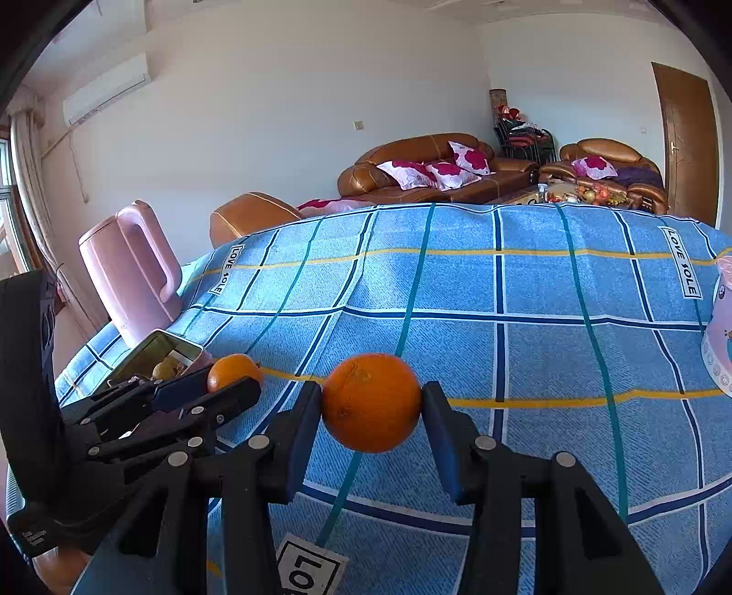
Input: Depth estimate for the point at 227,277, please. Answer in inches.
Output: 15.7 inches, roughly.
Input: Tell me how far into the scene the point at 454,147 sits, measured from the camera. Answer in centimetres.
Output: Close to 249.1 centimetres.
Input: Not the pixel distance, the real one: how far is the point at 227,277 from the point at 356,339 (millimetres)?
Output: Around 280 millimetres.
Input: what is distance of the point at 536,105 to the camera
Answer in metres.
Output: It's about 2.504 metres away.
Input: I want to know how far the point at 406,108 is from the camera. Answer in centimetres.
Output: 240.9 centimetres, roughly.
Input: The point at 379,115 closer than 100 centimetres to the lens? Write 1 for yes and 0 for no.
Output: 0
